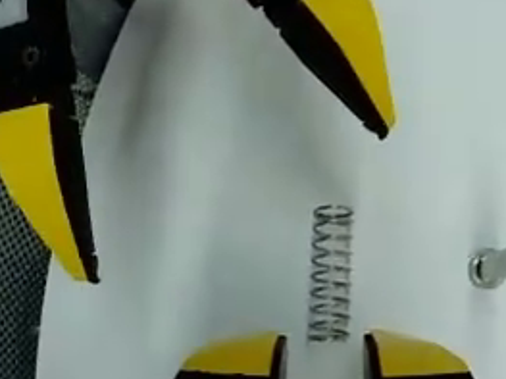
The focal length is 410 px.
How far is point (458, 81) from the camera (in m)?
0.18
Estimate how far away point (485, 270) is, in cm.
14.1
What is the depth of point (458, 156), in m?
0.17
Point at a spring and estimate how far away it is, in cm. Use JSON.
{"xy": [329, 218], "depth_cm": 16.2}
